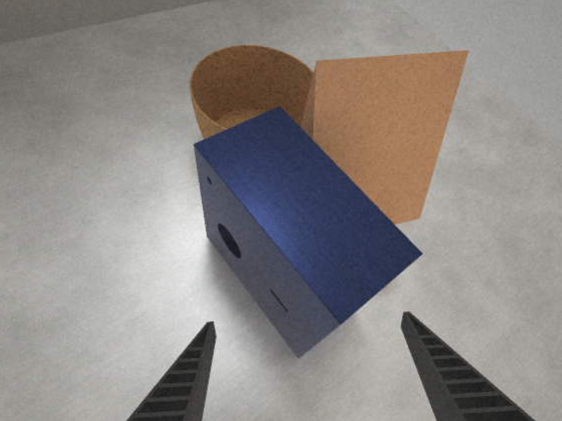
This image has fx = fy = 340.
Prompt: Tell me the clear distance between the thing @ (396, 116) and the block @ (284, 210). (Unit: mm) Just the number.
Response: 6

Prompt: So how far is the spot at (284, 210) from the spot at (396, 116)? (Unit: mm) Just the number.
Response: 150

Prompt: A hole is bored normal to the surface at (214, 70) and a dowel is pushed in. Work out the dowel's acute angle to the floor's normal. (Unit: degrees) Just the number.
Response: 85

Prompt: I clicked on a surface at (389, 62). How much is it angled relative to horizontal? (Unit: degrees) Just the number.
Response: 65

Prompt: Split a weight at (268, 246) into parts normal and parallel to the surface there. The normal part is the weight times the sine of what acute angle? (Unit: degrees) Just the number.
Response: 0

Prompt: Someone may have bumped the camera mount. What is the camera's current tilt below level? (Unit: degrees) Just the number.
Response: 58

